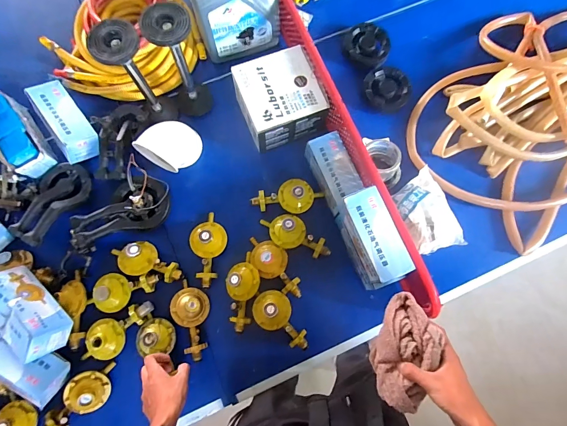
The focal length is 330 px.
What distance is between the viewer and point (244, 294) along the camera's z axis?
28.84 inches

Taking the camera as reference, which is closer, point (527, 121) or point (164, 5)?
point (164, 5)

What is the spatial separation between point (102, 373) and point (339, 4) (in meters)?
1.153

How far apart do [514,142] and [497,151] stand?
3.02 inches

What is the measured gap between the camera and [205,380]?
73.6 centimetres

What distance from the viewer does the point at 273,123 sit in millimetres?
756

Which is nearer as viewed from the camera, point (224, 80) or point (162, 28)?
point (162, 28)

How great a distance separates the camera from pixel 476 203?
824mm

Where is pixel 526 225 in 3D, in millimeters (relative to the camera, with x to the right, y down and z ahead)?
(605, 32, 828)

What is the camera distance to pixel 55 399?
27.10 inches

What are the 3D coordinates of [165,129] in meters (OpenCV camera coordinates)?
(-0.285, -0.201, 0.801)

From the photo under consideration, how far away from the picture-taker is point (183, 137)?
2.685 ft

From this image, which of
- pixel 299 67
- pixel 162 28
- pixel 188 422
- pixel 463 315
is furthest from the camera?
pixel 463 315

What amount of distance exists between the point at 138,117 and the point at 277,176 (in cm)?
36.5

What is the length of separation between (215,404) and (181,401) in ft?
0.605

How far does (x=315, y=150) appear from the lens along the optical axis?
0.787m

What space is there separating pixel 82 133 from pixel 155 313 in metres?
0.454

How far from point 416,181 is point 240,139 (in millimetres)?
451

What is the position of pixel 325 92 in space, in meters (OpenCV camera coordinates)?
(0.097, -0.277, 0.768)

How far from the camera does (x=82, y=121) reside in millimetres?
798

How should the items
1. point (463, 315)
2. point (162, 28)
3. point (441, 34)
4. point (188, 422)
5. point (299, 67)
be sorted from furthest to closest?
point (463, 315)
point (441, 34)
point (299, 67)
point (188, 422)
point (162, 28)

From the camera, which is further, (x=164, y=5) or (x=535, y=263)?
(x=535, y=263)

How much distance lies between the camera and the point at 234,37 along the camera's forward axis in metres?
0.848
